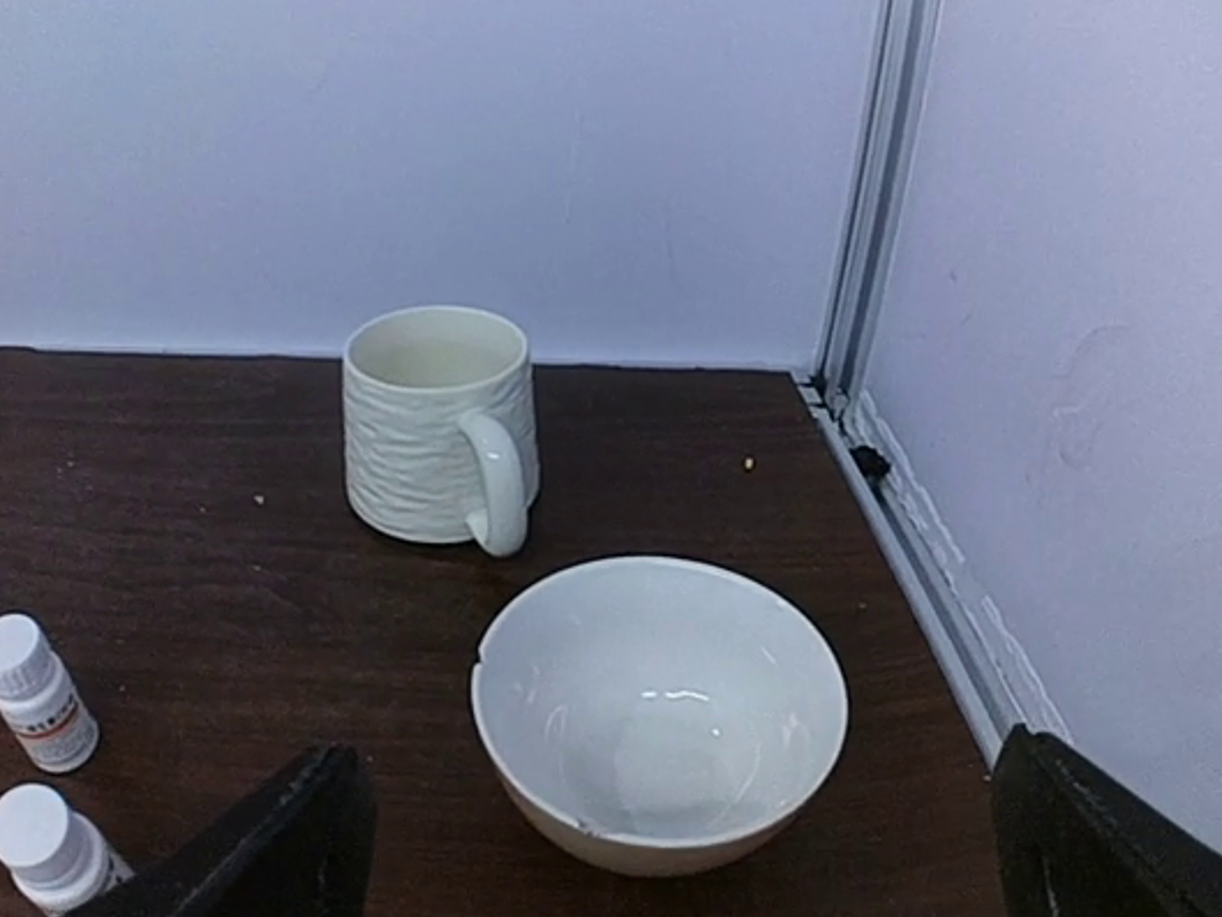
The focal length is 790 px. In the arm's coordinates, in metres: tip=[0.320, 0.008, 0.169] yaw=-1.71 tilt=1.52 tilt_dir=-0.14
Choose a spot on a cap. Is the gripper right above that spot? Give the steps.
Cap: at (19, 675)
Spot straight below the gripper: below the image
Error right in the image ≈ -0.214 m
Error up in the image ≈ 0.064 m
Image right, in the arm's axes = (cos(yaw), sin(yaw)) = (cos(-1.71), sin(-1.71)) = (-0.139, -0.990)
Image up, in the arm's axes = (-sin(yaw), cos(yaw)) = (0.990, -0.139)
Move = error right × image right + error up × image up = -0.214 × (-0.139, -0.990) + 0.064 × (0.990, -0.139) = (0.093, 0.203) m
Goal = tip + move = (0.320, 0.008) + (0.093, 0.203) = (0.413, 0.211) m
Length of the move = √(0.093² + 0.203²) = 0.223 m
Lined up (within 0.02 m)? 0.223 ≥ 0.02, so no
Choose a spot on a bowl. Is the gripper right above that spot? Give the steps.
Bowl: at (661, 705)
Spot straight below the gripper: below the image
Error right in the image ≈ 0.007 m
Error up in the image ≈ 0.132 m
Image right, in the arm's axes = (cos(yaw), sin(yaw)) = (cos(-1.71), sin(-1.71)) = (-0.139, -0.990)
Image up, in the arm's axes = (-sin(yaw), cos(yaw)) = (0.990, -0.139)
Move = error right × image right + error up × image up = 0.007 × (-0.139, -0.990) + 0.132 × (0.990, -0.139) = (0.130, -0.025) m
Goal = tip + move = (0.320, 0.008) + (0.130, -0.025) = (0.450, -0.017) m
Length of the move = √(0.130² + (-0.025)²) = 0.132 m
Lined up (within 0.02 m)? 0.132 ≥ 0.02, so no
